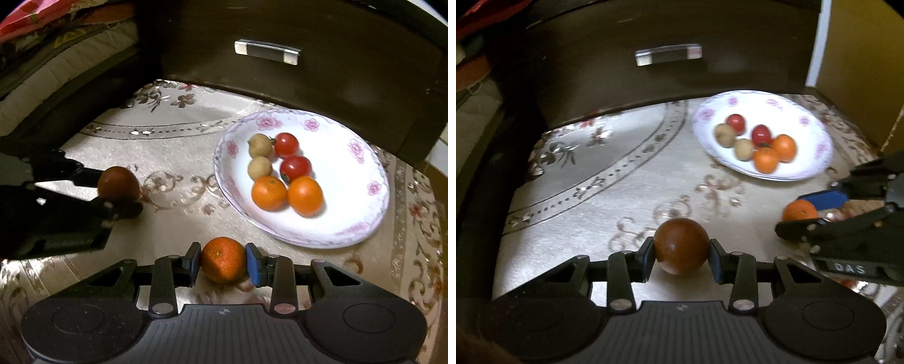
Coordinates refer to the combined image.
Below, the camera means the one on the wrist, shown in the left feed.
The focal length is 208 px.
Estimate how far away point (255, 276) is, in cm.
10.0
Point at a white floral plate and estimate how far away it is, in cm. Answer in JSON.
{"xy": [350, 229], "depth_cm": 15.2}
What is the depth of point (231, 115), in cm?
28.5
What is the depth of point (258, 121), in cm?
23.4
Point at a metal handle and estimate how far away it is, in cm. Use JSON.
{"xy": [267, 52], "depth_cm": 21.8}
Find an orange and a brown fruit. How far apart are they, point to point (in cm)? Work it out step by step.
Orange: at (223, 259), depth ≈ 12.3 cm
Brown fruit: at (118, 183), depth ≈ 15.8 cm
Offset across the image ≈ 10.1 cm
Depth offset = 15.8 - 12.3 = 3.5 cm
Straight-line distance = √(offset across the image² + depth offset²) = √(10.1² + 3.5²) = 10.7 cm
